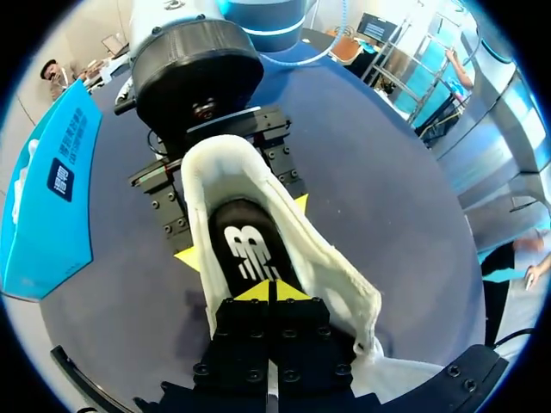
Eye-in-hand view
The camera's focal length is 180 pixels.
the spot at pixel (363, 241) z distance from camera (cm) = 20
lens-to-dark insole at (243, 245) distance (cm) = 13
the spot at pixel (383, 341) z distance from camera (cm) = 15
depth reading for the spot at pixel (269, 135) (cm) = 13
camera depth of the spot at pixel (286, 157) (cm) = 14
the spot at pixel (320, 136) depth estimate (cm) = 25
